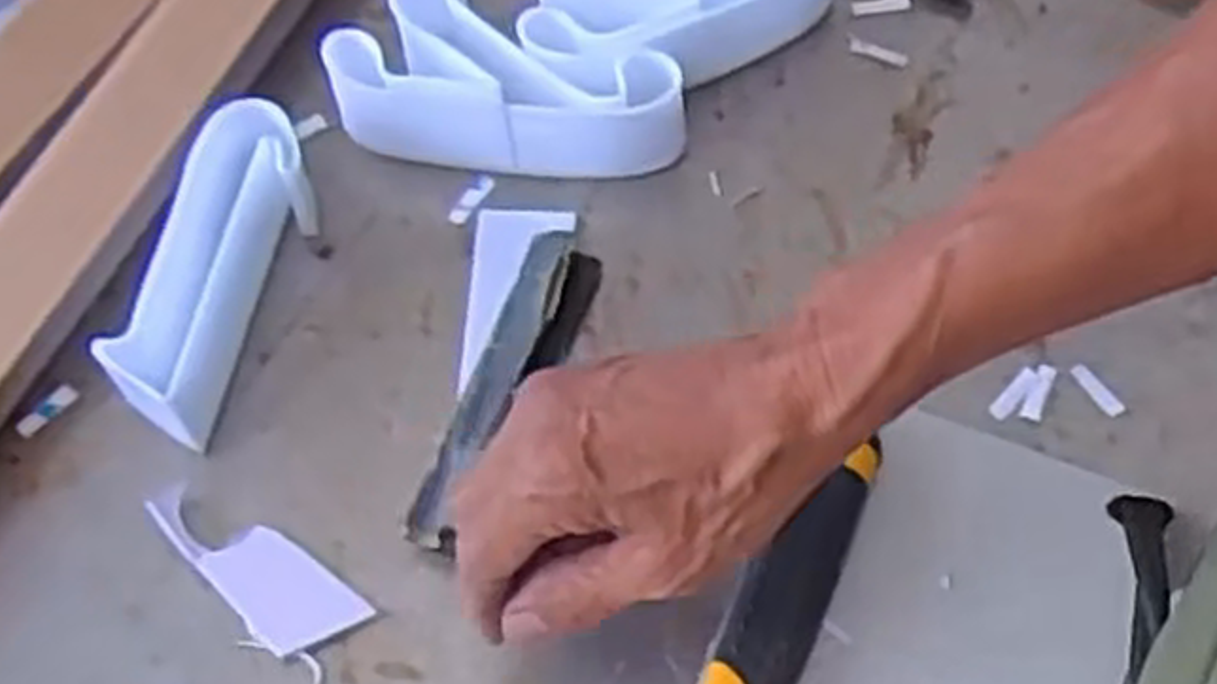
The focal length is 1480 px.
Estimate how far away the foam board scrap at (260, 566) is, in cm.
52.8
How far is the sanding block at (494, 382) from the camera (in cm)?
55.1
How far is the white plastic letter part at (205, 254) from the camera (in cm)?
55.6
